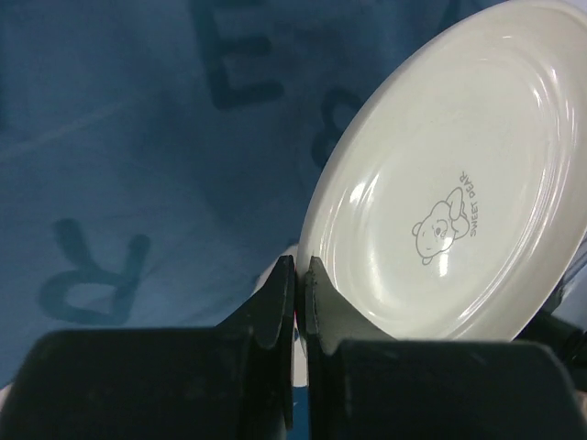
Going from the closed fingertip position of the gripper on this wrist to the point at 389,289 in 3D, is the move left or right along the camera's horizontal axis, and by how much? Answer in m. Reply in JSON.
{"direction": "right", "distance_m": 0.042}

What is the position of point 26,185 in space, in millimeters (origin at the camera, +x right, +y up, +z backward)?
(-124, 16, -161)

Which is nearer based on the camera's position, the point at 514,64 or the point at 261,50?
the point at 514,64

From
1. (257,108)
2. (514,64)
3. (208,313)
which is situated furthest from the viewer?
(208,313)

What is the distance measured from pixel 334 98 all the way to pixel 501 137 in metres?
0.104

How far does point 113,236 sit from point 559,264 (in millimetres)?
252

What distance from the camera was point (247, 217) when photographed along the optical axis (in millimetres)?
225

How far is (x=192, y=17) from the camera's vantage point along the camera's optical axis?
0.176 meters

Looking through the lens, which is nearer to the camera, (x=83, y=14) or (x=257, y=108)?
(x=83, y=14)

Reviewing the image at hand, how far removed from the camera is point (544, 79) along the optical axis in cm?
16.1

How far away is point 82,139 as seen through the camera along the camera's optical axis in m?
0.167

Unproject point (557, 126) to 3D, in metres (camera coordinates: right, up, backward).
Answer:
(0.132, 0.048, -0.180)

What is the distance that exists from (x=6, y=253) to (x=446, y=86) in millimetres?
206

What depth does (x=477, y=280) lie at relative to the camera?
0.668ft

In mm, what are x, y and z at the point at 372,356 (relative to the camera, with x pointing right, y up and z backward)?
(7, -12, -32)

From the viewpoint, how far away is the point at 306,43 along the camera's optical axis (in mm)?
211

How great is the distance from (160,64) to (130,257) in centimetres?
10.2

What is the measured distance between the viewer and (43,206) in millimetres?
167

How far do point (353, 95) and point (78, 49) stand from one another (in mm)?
157

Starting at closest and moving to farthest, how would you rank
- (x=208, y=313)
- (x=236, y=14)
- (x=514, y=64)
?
1. (x=514, y=64)
2. (x=236, y=14)
3. (x=208, y=313)

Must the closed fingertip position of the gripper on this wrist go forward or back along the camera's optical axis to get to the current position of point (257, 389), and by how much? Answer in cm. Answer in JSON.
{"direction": "back", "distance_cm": 10.3}

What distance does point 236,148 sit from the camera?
0.208 metres

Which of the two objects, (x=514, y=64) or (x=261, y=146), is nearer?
(x=514, y=64)

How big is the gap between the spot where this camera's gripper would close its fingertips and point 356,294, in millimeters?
29

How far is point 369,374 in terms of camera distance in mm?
31

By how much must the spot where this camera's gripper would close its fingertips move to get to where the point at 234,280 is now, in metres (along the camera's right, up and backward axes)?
(-0.043, -0.020, -0.085)

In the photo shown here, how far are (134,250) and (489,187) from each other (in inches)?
7.46
